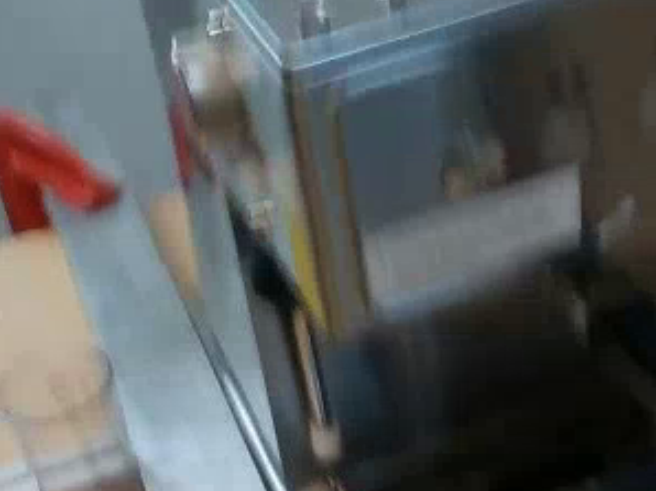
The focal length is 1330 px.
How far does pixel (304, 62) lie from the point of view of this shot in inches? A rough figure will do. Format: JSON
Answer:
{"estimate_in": 14}
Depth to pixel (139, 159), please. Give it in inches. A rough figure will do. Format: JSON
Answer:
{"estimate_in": 38}
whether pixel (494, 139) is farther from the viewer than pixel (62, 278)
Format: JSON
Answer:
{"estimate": false}
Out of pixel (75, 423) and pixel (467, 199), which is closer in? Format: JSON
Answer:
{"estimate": "pixel (467, 199)"}
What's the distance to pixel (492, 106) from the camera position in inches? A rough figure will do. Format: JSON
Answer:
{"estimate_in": 15}
